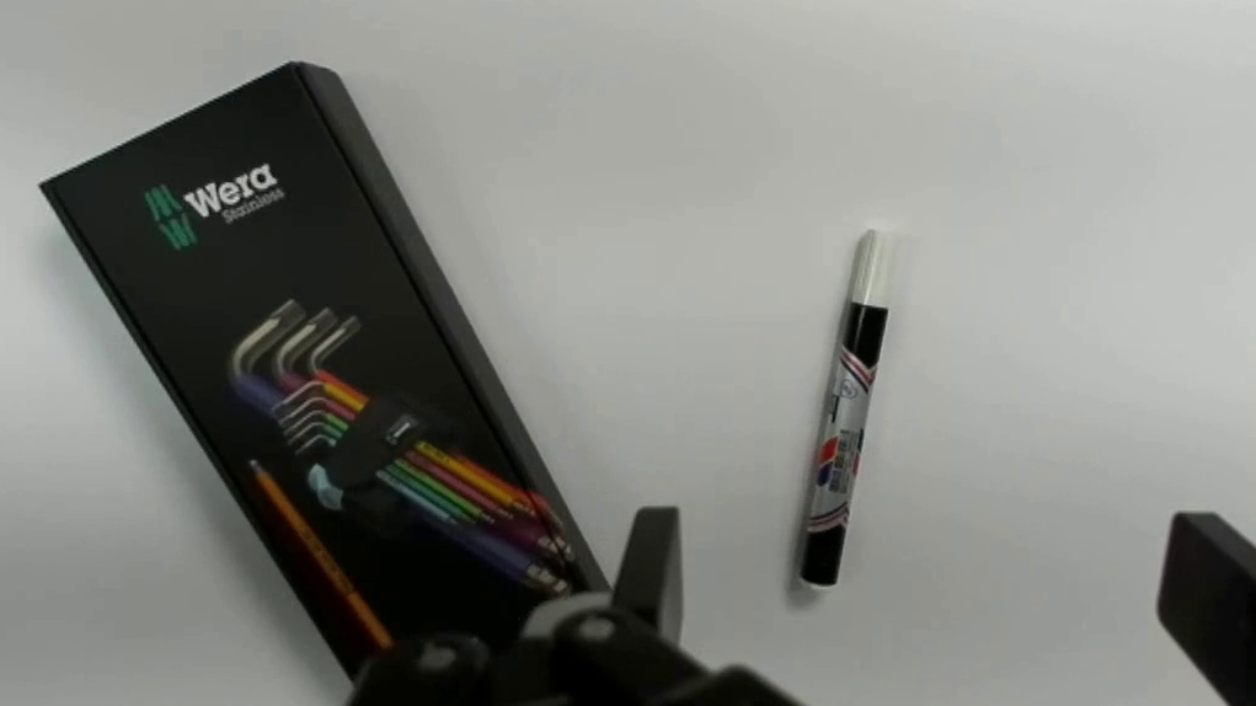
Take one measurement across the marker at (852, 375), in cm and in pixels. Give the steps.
True size ≈ 14.5 cm
Opposite edges: (812, 587), (880, 233)
Size in the image = √((880 - 812)² + (587 - 233)²) = 360 px
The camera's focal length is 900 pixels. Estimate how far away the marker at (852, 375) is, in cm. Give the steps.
Depth = focal length × true size / size in the image = 900 × 14.5 / 360 = 36.2 cm
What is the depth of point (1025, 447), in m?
0.377
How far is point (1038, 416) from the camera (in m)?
0.374
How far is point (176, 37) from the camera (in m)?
0.315
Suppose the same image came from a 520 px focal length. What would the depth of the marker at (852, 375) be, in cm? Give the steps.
Depth = focal length × true size / size in the image = 520 × 14.5 / 360 = 20.9 cm
